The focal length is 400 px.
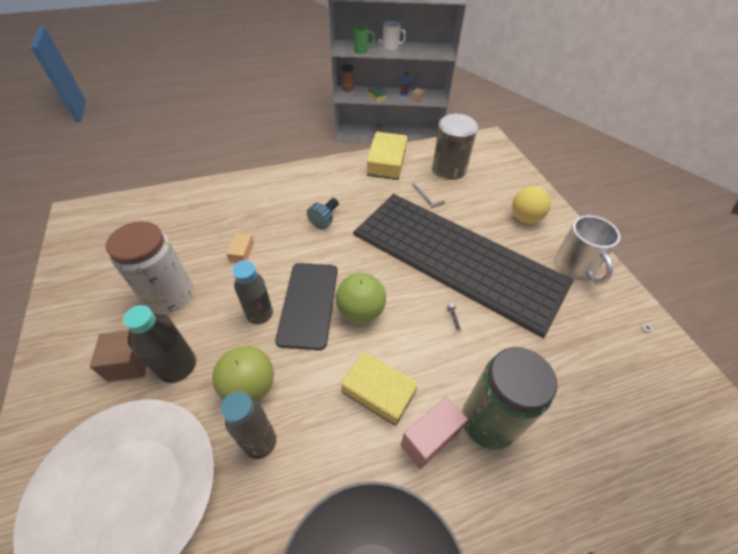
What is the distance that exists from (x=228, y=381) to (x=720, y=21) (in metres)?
2.676

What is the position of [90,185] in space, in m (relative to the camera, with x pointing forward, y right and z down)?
(2.147, -1.493, -0.491)

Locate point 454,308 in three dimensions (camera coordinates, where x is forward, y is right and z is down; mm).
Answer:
(624, 134, 49)

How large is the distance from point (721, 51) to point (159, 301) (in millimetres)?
2691

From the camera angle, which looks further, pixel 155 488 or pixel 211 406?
pixel 211 406

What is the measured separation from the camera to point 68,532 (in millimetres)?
437

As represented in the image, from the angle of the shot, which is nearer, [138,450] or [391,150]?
[138,450]

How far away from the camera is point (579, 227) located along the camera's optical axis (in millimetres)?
669

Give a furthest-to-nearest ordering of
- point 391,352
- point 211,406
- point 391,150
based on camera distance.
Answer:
point 391,150, point 391,352, point 211,406

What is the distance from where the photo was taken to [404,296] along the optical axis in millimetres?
646

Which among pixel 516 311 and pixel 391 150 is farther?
pixel 391 150

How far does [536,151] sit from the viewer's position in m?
2.411

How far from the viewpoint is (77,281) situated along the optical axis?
2.141 feet

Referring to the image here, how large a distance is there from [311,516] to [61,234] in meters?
0.659

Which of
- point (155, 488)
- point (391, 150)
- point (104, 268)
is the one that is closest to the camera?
point (155, 488)

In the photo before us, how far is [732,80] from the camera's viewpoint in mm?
1975

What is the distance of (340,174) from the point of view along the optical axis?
834mm

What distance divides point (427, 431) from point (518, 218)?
0.449 metres

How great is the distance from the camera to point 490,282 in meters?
0.646

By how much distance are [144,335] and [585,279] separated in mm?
663

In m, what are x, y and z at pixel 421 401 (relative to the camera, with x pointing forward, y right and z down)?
(0.540, 0.071, 0.167)

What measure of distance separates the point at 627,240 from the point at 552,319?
1.701m

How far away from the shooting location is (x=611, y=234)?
64.3cm
